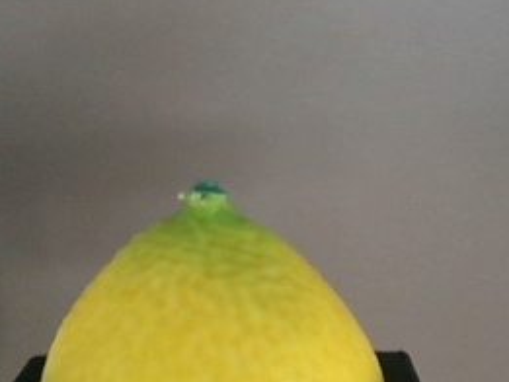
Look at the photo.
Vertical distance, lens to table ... 13 inches.
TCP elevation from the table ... 8 inches.
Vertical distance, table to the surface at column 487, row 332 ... 0 inches.
